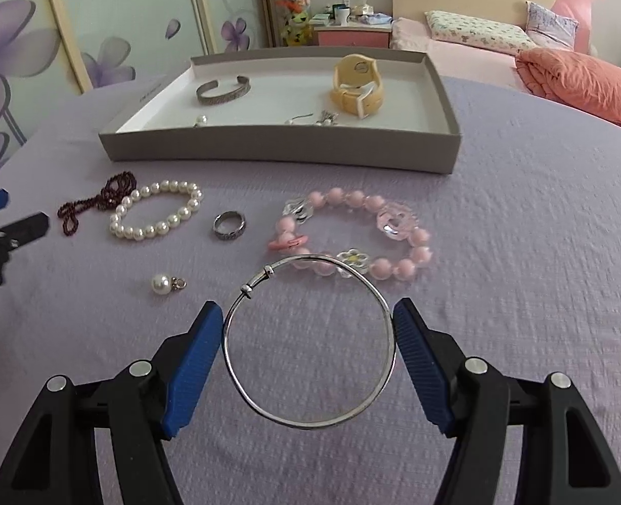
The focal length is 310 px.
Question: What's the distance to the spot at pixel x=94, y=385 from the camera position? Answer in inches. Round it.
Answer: Approx. 3 inches.

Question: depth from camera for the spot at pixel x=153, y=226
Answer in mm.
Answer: Approx. 205 millimetres.

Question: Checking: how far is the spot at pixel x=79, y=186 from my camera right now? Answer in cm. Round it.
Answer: Approx. 25 centimetres.

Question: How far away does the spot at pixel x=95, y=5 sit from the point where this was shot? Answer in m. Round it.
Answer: Approx. 0.59 metres.

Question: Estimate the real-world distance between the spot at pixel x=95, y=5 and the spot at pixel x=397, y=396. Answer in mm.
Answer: Approx. 1229 millimetres.

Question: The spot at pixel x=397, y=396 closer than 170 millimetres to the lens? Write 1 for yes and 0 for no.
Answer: 1

